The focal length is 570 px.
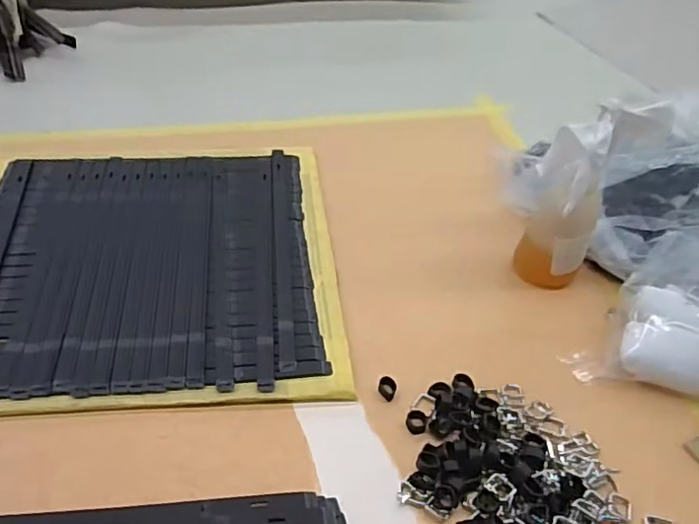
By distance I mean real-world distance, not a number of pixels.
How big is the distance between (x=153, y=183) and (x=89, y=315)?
0.222 metres

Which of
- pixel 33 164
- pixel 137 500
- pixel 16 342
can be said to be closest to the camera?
pixel 137 500

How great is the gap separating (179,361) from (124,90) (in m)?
0.698

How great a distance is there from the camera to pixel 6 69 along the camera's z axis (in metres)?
0.878

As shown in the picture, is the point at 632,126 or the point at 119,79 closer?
the point at 632,126

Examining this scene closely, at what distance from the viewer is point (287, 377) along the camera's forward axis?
1.604 ft

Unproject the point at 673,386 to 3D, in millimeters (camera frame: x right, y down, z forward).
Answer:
(282, 114, 516)

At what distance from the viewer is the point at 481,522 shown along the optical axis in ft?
1.329

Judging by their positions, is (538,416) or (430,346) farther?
(430,346)

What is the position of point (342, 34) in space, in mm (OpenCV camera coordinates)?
(-22, -414, 1159)

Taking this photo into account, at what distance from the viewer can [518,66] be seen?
1106mm

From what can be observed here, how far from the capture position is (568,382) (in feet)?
1.739

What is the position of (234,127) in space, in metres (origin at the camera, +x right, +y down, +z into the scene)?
(-0.164, -0.178, 0.819)

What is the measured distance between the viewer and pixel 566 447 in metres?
0.468

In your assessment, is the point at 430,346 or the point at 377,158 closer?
the point at 430,346

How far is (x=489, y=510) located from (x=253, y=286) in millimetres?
301

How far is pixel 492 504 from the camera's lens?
41.8cm

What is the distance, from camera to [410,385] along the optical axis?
0.514 m

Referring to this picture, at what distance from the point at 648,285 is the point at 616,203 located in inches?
6.60

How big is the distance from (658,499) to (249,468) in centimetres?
32.3

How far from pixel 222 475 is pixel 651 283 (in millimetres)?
445

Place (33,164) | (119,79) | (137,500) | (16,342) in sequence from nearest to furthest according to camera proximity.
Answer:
1. (137,500)
2. (16,342)
3. (33,164)
4. (119,79)

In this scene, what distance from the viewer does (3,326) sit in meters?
0.504
